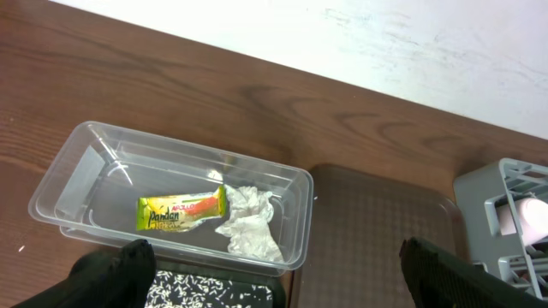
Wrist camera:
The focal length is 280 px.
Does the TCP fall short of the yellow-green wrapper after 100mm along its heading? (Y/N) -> Y
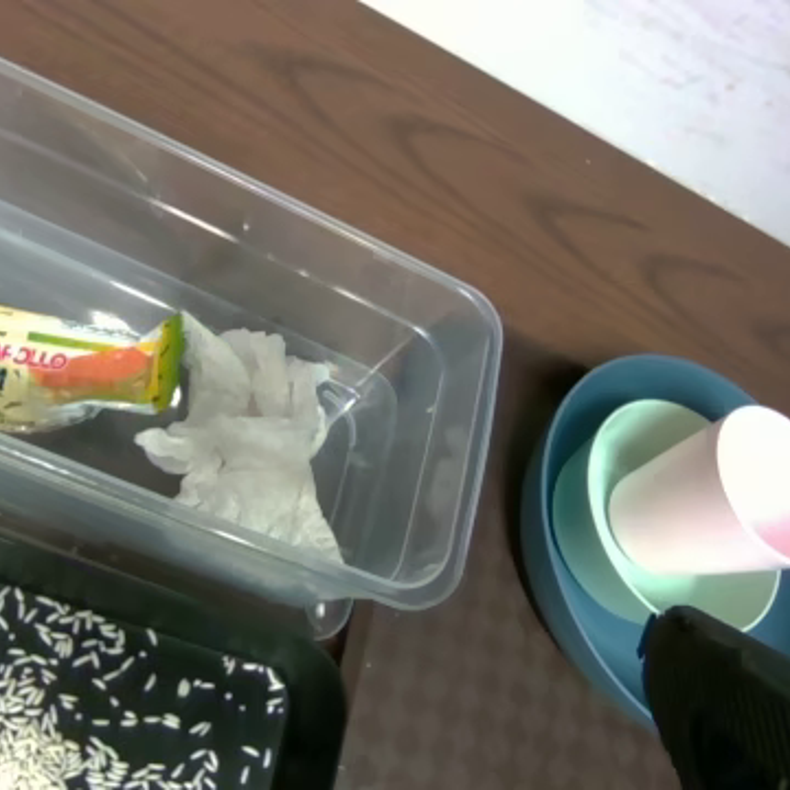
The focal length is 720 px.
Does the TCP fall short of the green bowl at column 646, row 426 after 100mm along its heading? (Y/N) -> Y
